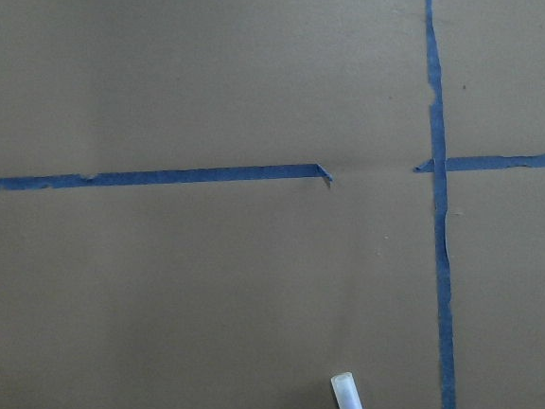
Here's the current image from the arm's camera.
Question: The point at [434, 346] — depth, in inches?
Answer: 12.5 in

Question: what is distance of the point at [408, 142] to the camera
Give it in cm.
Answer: 32.4 cm

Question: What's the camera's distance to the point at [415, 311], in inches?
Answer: 12.5 in

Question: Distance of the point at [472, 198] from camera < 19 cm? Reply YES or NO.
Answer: NO

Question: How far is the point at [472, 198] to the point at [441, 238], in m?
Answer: 0.037 m

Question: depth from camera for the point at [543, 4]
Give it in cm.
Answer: 32.2 cm

